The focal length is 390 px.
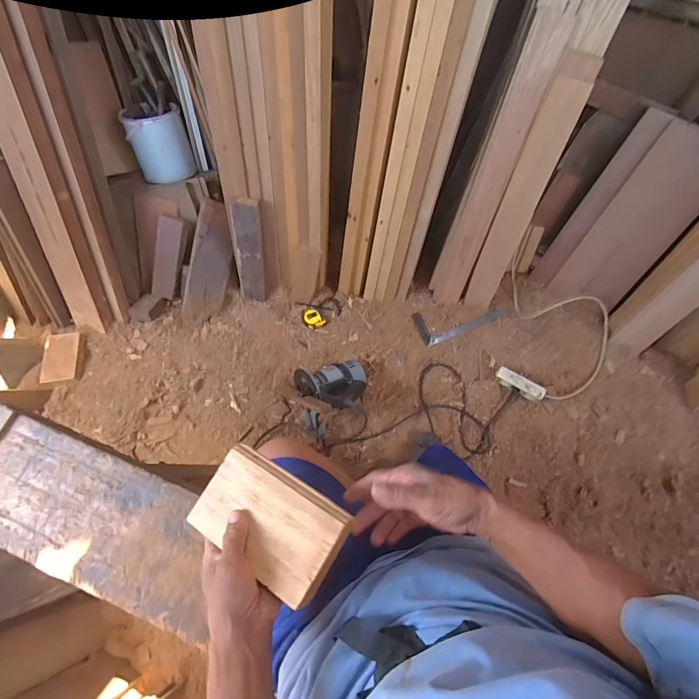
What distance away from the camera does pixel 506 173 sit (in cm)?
107.1

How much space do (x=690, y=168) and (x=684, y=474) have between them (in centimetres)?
90.8

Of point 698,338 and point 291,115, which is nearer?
point 291,115

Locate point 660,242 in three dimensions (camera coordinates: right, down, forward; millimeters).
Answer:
(947, -322, 1171)

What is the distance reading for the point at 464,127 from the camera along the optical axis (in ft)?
4.160

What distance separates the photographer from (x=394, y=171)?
106.6 centimetres

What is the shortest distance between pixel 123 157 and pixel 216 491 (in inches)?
53.29

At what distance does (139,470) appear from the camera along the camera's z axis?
644mm

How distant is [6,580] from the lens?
32.78 inches

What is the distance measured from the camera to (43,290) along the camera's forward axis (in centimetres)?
128.3

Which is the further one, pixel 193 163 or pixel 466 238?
pixel 193 163

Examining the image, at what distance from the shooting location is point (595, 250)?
1.297 meters

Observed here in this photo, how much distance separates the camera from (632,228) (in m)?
1.205

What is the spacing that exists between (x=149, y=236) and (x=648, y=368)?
1.716 meters

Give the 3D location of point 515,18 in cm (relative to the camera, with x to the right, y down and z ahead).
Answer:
(43.3, -85.2, 104.1)

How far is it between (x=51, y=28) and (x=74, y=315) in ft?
2.525

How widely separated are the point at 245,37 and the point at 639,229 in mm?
1202

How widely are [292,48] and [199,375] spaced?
36.48 inches

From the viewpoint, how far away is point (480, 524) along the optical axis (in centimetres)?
41.3

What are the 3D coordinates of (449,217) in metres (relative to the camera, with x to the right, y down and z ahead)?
(0.354, -0.459, 1.384)

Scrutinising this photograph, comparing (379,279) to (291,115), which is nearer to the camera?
(291,115)
